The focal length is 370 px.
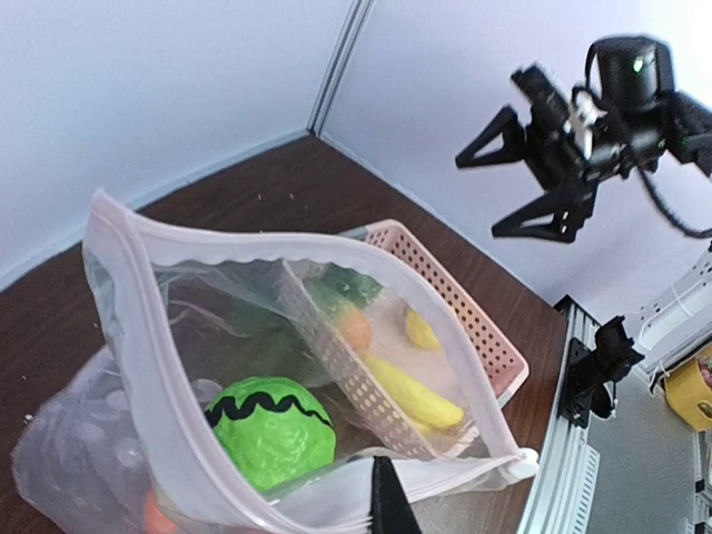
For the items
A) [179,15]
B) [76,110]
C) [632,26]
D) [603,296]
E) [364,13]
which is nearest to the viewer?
[76,110]

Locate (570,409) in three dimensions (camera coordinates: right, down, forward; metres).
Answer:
(0.340, 0.218, 0.534)

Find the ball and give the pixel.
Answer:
[269,431]

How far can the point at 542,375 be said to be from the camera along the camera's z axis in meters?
0.58

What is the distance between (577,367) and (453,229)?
0.38m

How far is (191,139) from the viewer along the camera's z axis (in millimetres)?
545

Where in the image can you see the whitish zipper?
[289, 248]

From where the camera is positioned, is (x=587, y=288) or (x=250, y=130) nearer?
(x=250, y=130)

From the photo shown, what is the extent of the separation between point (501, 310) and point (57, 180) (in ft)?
2.39

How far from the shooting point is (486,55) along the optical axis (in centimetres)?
58.7

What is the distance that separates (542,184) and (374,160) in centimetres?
54.2

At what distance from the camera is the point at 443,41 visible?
614 millimetres

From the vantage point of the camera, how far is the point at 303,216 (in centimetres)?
61.4

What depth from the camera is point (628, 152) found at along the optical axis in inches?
10.62

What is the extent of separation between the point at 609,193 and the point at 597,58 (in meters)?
0.45

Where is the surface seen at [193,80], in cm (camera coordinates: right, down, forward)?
(-25.6, -29.4, 46.3)

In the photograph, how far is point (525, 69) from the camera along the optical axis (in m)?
0.23

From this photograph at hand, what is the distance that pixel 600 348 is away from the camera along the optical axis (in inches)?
20.96

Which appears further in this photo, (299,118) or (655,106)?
(299,118)
